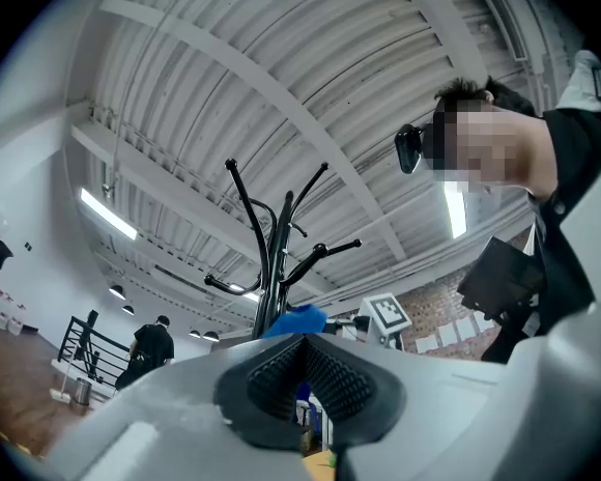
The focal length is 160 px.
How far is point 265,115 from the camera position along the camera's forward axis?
1.304 meters

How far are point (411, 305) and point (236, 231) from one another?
2948 millimetres

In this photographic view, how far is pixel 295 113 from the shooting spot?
3.628 ft

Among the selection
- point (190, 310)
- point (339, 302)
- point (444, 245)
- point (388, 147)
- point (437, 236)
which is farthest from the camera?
point (190, 310)

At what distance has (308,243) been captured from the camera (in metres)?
2.474

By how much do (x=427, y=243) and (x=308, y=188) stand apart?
2.841 meters

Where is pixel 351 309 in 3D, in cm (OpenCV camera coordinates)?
(101.8, 135.7, 281.6)

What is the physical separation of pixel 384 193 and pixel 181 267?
3.968 metres

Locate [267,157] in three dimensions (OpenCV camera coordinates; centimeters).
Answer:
(-35.2, -91.0, 159.4)

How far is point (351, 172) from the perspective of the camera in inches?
55.56

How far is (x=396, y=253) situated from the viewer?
2085 millimetres

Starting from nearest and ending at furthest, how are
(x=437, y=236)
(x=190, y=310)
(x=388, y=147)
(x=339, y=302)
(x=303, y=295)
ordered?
(x=388, y=147)
(x=437, y=236)
(x=339, y=302)
(x=303, y=295)
(x=190, y=310)

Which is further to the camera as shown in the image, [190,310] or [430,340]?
[190,310]

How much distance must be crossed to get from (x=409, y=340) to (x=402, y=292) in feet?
2.633

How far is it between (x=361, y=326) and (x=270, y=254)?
0.217 m

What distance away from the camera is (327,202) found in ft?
6.392

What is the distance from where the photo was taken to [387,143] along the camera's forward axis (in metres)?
1.385

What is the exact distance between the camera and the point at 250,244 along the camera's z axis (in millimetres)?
2163

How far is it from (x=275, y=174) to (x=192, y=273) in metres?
2.856

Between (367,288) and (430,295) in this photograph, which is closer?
(430,295)

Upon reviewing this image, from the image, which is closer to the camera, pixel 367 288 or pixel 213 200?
pixel 213 200

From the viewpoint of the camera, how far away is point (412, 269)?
2.136 metres

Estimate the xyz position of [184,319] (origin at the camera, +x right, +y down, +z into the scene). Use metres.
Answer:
(-3.658, 2.409, 3.881)
